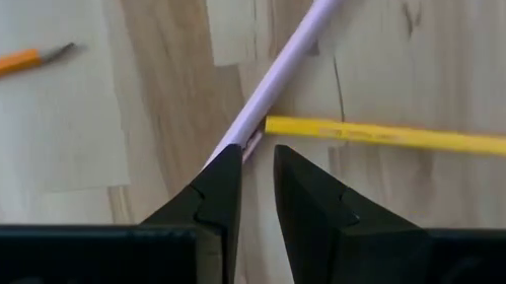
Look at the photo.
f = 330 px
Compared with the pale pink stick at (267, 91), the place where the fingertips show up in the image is lower.
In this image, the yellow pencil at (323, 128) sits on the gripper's right.
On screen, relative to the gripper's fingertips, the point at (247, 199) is lower.
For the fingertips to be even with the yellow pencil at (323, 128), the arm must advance 3.0 cm.
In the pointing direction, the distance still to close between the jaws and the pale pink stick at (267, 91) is 3.5 cm.
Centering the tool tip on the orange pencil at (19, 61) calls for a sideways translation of 10.4 cm to the left.
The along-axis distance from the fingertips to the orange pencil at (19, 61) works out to 4.5 cm.
